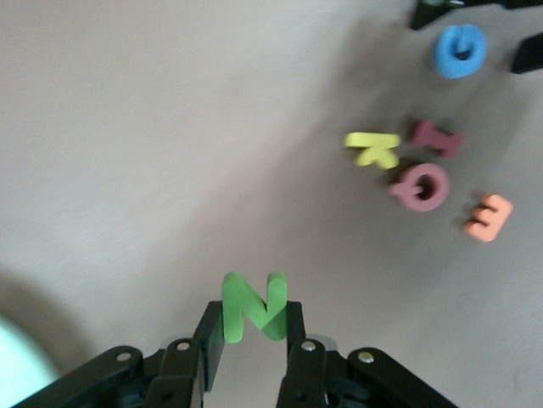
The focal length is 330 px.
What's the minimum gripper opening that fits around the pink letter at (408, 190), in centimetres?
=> Just about 3.5 centimetres.
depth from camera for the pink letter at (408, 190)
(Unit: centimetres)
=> Roughly 22.1 centimetres.
